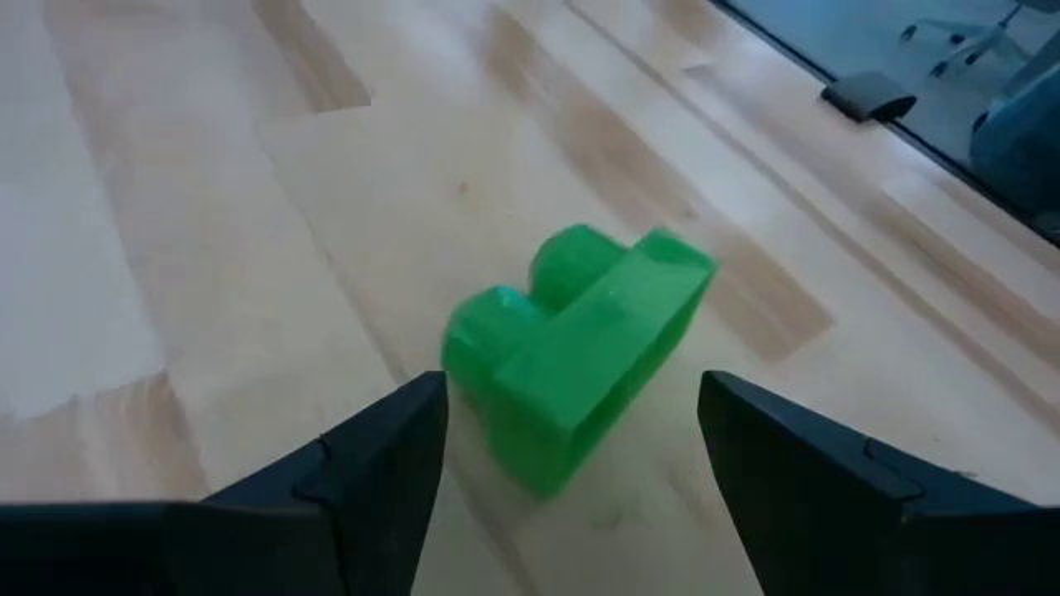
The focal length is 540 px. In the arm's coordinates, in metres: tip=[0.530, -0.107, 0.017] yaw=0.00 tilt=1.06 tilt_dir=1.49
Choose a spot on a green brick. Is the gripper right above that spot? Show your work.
Green brick: pixel (570, 358)
Going straight down, the gripper lands at: (583, 396)
Gap right in the image ≈ -0.004 m
Gap up in the image ≈ 0.004 m
Image right, in the arm's axes = (cos(yaw), sin(yaw)) = (cos(0.00), sin(0.00)) = (1.000, 0.000)
Image up, in the arm's axes = (-sin(yaw), cos(yaw)) = (0.000, 1.000)
Move = gap right · image right + gap up · image up = -0.004 · (1.000, 0.000) + 0.004 · (0.000, 1.000) = (-0.004, 0.004) m
Goal = tip + move = (0.530, -0.107) + (-0.004, 0.004) = (0.526, -0.103) m
Length of the move = √((-0.004)² + 0.004²) = 0.006 m
Lined up (within 0.02 m)? 0.006 < 0.02, so yes
